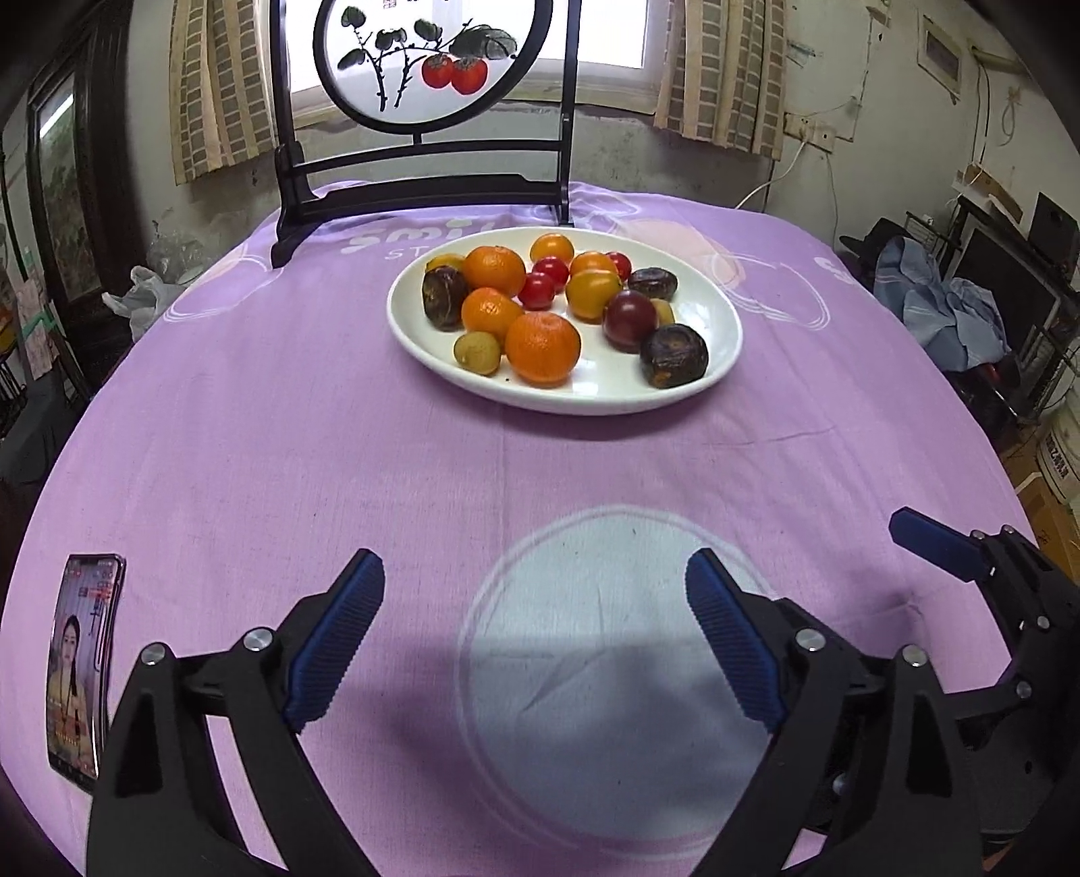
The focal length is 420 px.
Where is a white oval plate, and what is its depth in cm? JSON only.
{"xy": [605, 382], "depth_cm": 25.3}
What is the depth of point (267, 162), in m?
0.794
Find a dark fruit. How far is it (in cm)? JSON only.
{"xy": [673, 354], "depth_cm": 23.1}
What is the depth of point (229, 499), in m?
0.189
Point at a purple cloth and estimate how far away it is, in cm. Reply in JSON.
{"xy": [534, 708], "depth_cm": 13.9}
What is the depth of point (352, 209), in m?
0.425
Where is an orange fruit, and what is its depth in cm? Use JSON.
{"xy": [541, 342], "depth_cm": 22.7}
